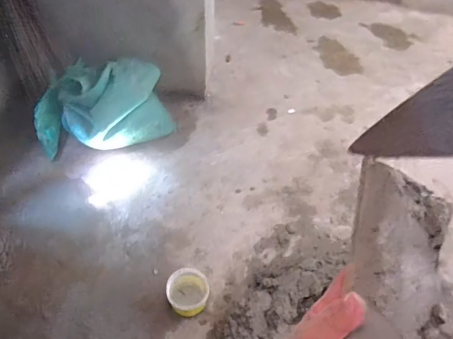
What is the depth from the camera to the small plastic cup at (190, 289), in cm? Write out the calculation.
Edges: (187, 267), (187, 317)
True size across the view ≈ 9.7 cm
Apparent size = 317 - 267 = 50 px
Focal length ≈ 400 px
Distance = focal length × true size / apparent size = 400 × 9.7 / 50 = 77.6 cm
